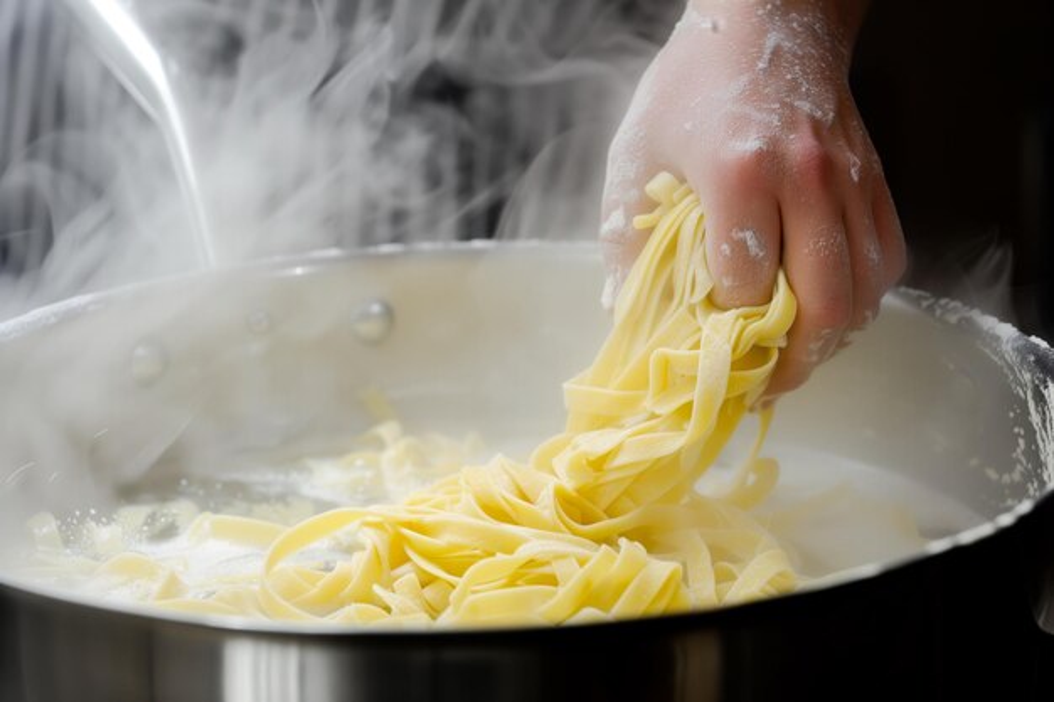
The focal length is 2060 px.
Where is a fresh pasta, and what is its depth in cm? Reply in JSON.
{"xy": [559, 497], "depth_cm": 73.2}
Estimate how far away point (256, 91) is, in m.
1.09
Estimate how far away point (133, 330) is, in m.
0.88
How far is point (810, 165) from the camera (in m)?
0.69
